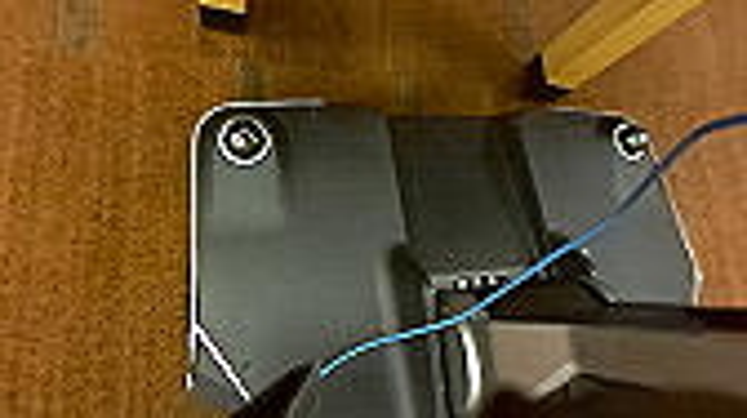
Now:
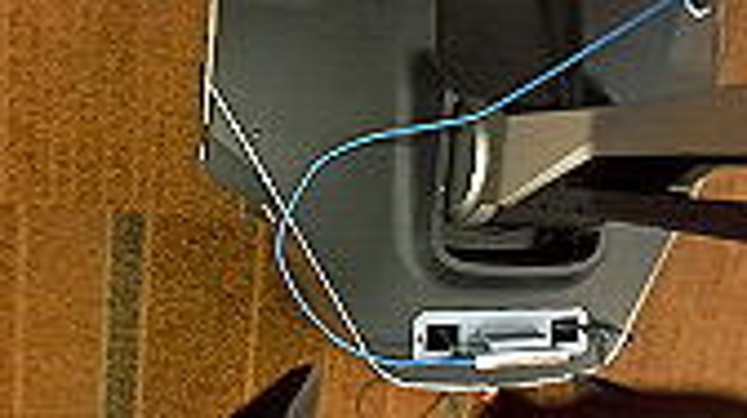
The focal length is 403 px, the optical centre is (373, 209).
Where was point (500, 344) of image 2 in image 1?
out of view
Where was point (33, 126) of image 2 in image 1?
[18, 363]
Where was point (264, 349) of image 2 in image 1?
out of view
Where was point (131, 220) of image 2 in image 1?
out of view
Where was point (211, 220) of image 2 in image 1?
out of view
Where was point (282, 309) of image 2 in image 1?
out of view
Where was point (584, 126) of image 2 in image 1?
[564, 344]
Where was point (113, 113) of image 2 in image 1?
[100, 330]
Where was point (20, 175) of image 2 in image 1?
out of view
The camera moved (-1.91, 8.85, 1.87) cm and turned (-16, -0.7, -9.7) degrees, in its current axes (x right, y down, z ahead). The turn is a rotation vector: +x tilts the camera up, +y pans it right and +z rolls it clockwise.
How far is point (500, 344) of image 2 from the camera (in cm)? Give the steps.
Match in image 1: out of view, so can't triangulate
Depth ≈ 43.1 cm
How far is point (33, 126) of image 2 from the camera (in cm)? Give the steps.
Match in image 1: (18, 363)
Lens distortion: small
With the camera's turn undone = (18, 363) rotated by (16, 0.7, 9.7) degrees = (31, 186)
Shift in y = 186 - 126 = 60 px
Pixels from centre = 186 - 209 = -23 px
Depth = (focal length · move down - pixels from centre · move ahead) / shift = (403 · 8.85 - (-23) · 1.87) / 60 = (3566.55 - (-43.01)) / 60 = 3609.56 / 60 = 60.2 cm
